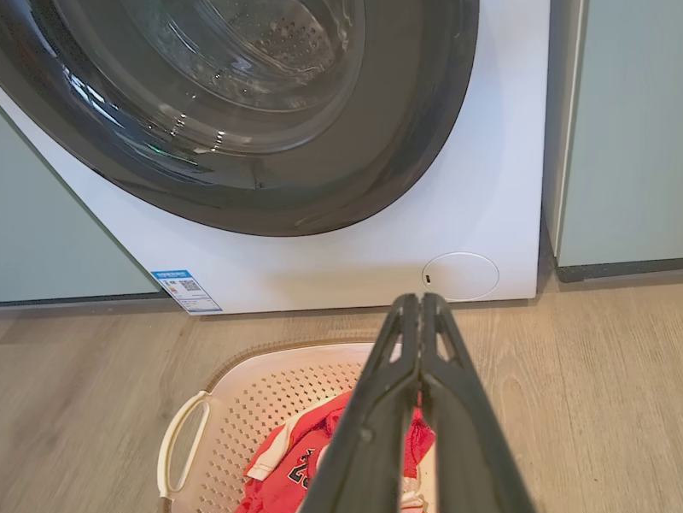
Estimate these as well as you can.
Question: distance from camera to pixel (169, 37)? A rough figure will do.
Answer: 18 inches

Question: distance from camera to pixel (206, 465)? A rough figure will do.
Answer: 20 inches

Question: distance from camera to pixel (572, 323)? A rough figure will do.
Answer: 23 inches

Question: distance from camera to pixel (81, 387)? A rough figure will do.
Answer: 32 inches

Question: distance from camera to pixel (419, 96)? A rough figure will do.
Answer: 15 inches

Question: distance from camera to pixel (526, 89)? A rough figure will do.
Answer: 15 inches

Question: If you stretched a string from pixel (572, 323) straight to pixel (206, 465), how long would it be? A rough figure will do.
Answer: 20 inches

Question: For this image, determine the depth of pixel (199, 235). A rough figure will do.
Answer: 24 inches

